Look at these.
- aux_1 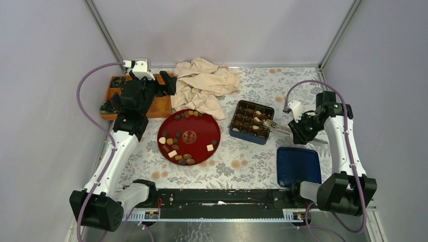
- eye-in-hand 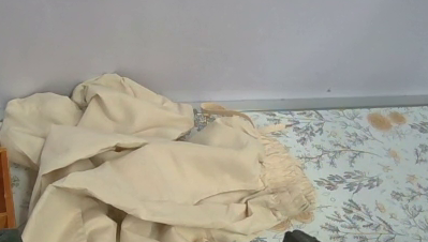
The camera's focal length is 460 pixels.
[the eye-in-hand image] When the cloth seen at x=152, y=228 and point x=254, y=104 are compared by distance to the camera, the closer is the cloth seen at x=152, y=228.
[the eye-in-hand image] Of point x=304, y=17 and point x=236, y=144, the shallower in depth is point x=236, y=144.
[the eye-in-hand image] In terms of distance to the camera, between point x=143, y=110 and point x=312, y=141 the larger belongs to point x=312, y=141.
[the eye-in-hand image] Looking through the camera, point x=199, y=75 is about 0.664 m away.
